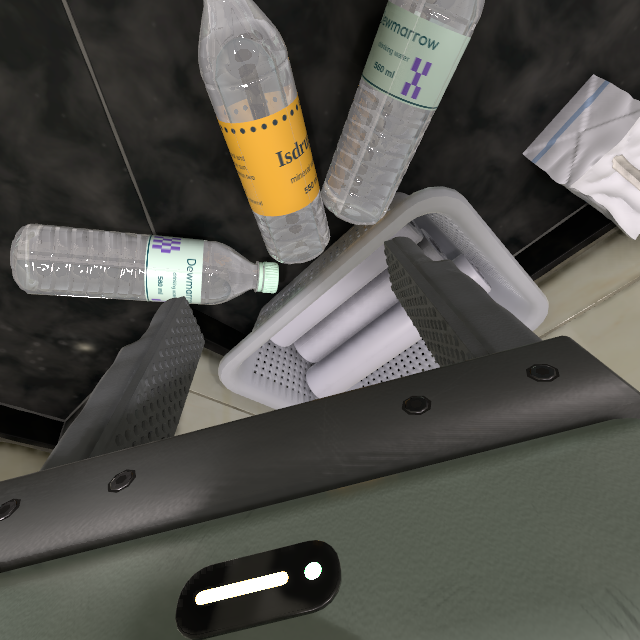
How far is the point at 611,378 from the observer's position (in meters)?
0.063

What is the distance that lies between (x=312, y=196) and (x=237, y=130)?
0.082m

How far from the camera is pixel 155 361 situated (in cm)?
13.7

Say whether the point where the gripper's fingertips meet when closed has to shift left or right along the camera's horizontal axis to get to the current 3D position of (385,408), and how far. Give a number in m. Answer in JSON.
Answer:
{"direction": "right", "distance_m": 0.023}

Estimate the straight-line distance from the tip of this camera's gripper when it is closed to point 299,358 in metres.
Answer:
0.366

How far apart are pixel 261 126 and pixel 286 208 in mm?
69

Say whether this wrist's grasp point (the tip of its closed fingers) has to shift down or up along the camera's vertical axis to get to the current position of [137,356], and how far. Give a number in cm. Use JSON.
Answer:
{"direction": "down", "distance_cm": 2.4}

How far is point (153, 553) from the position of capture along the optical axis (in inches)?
2.18

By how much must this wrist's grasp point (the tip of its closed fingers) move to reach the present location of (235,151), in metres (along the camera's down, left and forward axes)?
(-0.119, 0.053, 0.142)

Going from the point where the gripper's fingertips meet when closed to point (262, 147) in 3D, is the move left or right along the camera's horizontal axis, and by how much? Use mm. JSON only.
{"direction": "left", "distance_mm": 30}

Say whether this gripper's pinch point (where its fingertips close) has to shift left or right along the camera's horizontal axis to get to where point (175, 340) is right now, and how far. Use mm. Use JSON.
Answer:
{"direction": "left", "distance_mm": 41}

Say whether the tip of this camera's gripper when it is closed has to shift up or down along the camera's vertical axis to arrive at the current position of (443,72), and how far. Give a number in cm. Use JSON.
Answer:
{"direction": "up", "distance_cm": 16.5}

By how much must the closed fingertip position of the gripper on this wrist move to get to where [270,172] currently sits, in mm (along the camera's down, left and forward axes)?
(-104, 26, 146)

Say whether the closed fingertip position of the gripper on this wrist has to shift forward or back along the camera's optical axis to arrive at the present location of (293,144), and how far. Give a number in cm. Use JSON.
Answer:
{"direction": "forward", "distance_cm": 13.9}

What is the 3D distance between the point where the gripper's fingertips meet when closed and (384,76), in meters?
0.211

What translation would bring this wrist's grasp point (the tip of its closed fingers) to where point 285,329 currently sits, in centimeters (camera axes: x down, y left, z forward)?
(2.2, 2.6, 29.1)

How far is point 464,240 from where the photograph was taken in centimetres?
40.3

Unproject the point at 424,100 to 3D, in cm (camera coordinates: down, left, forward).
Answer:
(-16.1, -7.7, 31.1)

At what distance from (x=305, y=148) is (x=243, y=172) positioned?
53 millimetres

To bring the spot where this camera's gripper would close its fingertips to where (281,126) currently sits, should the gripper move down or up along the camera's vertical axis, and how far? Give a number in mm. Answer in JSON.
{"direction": "up", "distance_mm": 130}
